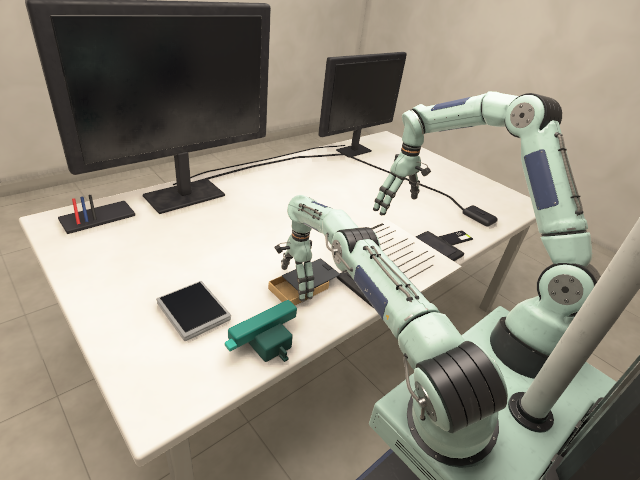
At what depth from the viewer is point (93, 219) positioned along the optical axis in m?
1.65

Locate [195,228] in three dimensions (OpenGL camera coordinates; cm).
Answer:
(-51.2, 4.7, -171.6)

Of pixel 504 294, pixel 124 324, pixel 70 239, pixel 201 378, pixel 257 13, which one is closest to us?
pixel 201 378

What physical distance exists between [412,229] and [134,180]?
2.53m

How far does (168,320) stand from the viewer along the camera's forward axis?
4.269 ft

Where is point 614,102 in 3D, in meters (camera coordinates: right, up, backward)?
(2.139, 0.999, -3.033)

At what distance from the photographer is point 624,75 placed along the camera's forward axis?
2941 millimetres

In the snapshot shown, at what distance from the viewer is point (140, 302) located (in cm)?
135.0

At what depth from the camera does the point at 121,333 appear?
48.85 inches

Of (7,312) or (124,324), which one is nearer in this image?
(124,324)

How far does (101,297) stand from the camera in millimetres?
1349

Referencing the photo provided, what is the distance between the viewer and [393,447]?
0.84 metres

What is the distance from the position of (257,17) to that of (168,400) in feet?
4.74

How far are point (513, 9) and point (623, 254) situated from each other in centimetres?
347.4

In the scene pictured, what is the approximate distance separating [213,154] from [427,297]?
2.48 meters

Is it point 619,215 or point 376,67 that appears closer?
point 376,67

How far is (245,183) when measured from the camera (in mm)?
2073

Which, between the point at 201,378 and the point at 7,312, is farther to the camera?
the point at 7,312

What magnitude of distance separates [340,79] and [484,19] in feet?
7.10

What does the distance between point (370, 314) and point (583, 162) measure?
2825mm

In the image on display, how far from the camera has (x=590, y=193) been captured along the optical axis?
333.7cm

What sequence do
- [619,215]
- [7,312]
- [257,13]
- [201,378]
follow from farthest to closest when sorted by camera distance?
[619,215] > [7,312] > [257,13] > [201,378]

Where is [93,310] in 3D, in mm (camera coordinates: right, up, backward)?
(-706, -220, -1301)
